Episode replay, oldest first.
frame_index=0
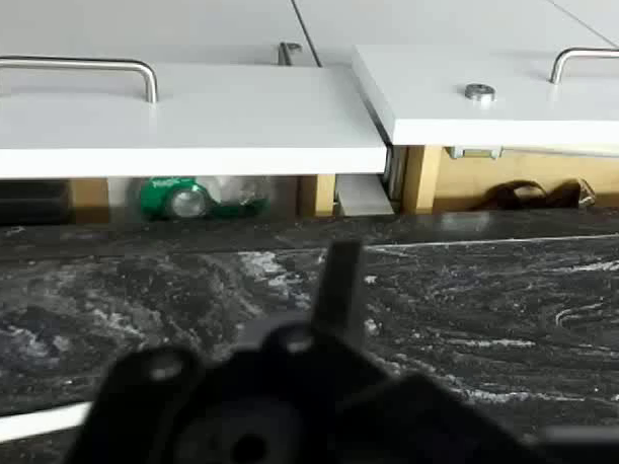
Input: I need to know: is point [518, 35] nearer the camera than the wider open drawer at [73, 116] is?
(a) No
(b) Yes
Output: a
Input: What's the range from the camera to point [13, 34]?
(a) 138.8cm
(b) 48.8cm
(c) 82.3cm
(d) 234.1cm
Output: c
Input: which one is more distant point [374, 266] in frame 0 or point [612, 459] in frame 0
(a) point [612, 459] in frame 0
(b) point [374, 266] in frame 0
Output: b
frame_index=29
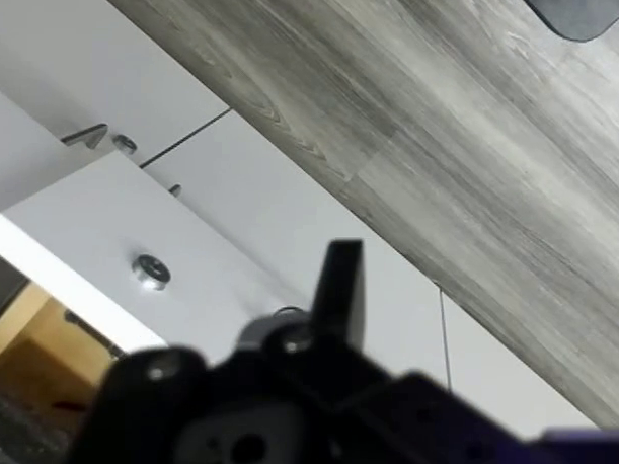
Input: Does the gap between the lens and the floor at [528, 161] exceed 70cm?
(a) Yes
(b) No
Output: a
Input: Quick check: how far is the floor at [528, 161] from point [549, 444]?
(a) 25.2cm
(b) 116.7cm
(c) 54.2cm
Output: b
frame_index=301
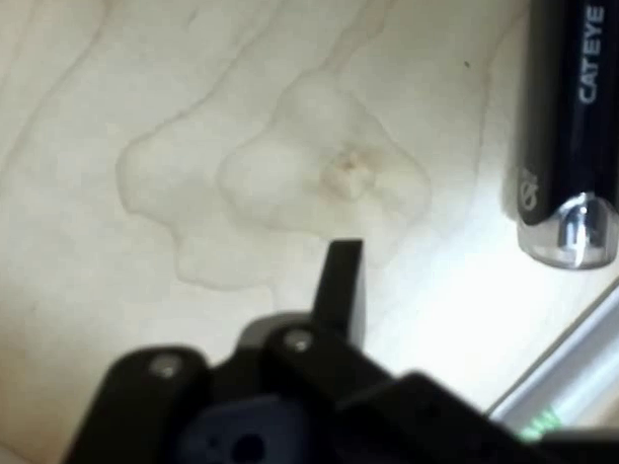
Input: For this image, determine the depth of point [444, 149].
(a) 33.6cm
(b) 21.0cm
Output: b
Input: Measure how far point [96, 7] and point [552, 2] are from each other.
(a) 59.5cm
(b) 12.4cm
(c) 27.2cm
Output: b
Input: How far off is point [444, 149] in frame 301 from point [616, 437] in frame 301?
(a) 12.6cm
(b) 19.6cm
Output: a
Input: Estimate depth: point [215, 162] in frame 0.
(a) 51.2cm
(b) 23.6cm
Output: a
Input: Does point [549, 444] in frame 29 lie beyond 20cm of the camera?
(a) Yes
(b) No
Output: b
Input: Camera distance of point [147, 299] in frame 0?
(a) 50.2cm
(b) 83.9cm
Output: a
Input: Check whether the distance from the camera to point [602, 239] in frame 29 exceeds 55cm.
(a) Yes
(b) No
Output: a
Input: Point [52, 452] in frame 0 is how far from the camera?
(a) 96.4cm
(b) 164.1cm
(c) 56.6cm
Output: c
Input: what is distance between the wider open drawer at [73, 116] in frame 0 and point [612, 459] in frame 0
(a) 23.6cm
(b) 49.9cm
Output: b
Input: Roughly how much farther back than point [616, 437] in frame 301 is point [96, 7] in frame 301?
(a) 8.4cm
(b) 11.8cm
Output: b
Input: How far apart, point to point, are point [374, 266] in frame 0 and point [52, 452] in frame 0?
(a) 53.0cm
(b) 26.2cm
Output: b
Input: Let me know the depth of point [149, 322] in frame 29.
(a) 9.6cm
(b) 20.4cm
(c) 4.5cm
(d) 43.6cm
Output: d
